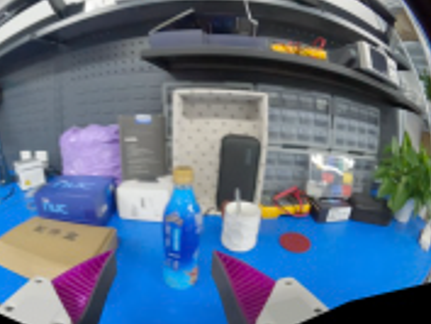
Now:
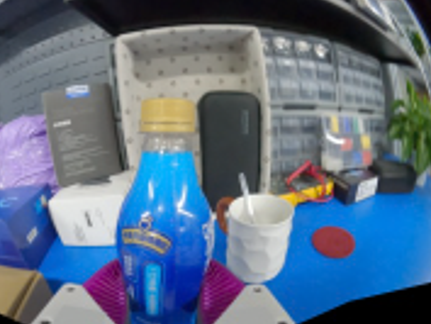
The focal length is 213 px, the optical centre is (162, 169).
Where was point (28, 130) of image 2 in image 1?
[102, 137]
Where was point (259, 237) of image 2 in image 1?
[237, 222]
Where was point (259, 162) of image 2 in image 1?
[254, 182]
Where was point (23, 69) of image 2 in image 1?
[88, 80]
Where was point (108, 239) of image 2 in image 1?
[153, 216]
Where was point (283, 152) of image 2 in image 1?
[277, 177]
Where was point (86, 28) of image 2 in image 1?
hidden
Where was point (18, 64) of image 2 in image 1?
[83, 75]
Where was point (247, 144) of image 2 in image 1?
[247, 171]
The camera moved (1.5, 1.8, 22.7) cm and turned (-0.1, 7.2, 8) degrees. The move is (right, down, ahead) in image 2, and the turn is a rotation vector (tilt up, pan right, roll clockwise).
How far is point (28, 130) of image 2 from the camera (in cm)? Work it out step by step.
Same point in image 1: (102, 137)
Lens distortion: too large to triangulate
Estimated depth ≈ 39.3 cm
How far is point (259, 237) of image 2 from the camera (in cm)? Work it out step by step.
Same point in image 1: (237, 222)
Lens distortion: too large to triangulate
Estimated depth ≈ 20.2 cm
